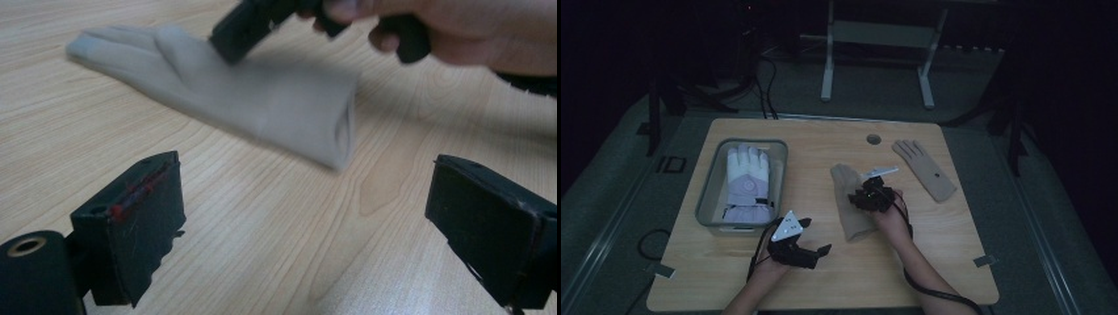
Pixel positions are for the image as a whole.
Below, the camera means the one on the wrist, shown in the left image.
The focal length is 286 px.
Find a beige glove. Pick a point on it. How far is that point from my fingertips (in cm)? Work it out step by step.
Where the fingertips would meet: at (302, 176), depth ~ 11.4 cm
Beige glove: at (263, 104), depth ~ 21.0 cm
Ahead = object depth - fingertip depth = 21.0 - 11.4 = 9.6 cm
Right of the fingertips ~ -2.1 cm
Down from the fingertips ~ -4.7 cm
Total distance = sqrt(ahead**2 + right**2 + down**2) = sqrt(9.6**2 + (-2.1)**2 + (-4.7)**2) = 10.9 cm
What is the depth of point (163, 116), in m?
0.20
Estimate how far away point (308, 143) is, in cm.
20.0
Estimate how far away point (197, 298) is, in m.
0.12
